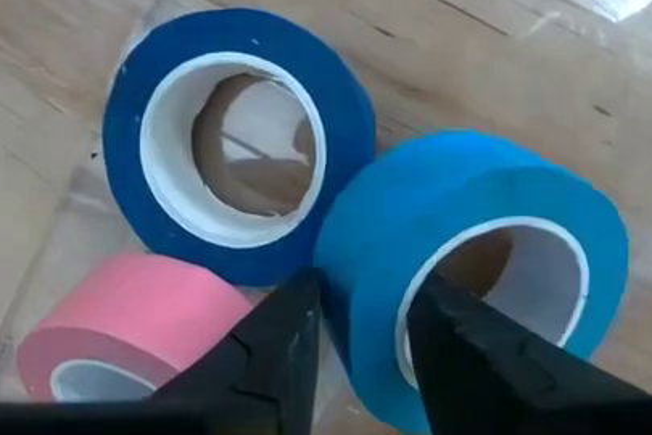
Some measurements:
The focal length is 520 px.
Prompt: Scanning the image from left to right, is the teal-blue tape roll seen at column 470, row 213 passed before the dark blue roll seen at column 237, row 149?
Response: No.

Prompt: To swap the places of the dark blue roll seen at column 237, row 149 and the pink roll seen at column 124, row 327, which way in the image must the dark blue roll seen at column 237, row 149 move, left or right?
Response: Left.

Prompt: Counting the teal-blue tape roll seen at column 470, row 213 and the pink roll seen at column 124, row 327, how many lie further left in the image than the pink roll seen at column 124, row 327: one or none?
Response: None.

